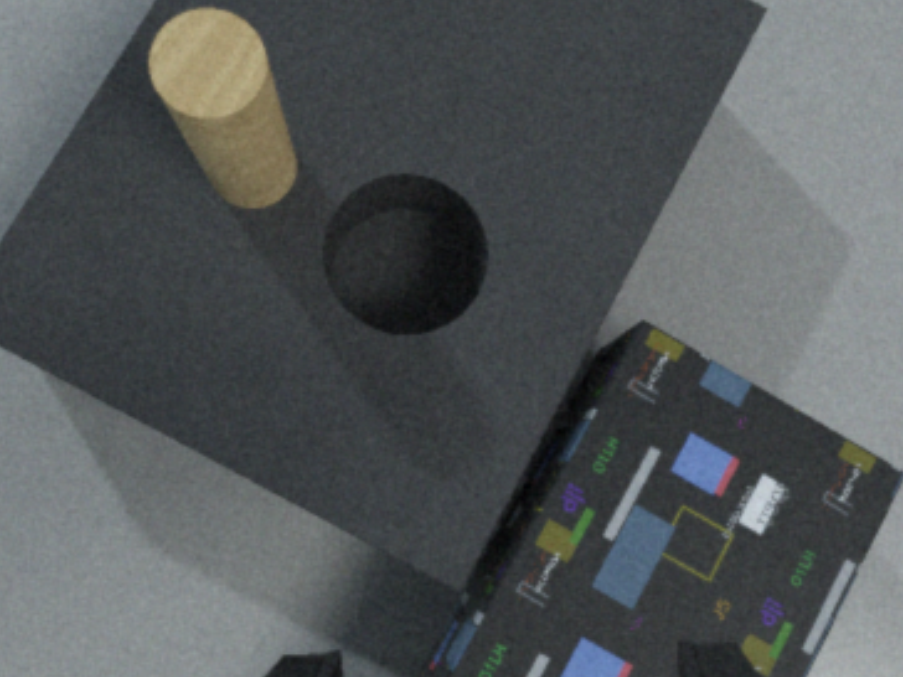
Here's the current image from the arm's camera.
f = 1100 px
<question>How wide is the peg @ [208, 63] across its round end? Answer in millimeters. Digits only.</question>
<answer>22</answer>
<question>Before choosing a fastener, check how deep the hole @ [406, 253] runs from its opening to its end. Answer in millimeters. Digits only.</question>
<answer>37</answer>
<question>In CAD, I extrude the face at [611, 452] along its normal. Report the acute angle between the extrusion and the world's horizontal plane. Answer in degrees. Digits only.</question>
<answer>90</answer>
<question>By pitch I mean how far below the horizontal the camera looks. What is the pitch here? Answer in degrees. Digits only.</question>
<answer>81</answer>
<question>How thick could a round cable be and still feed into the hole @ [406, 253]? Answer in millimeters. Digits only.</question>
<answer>43</answer>
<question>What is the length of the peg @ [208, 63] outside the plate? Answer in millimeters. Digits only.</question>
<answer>69</answer>
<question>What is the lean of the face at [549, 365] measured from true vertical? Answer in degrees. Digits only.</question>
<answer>90</answer>
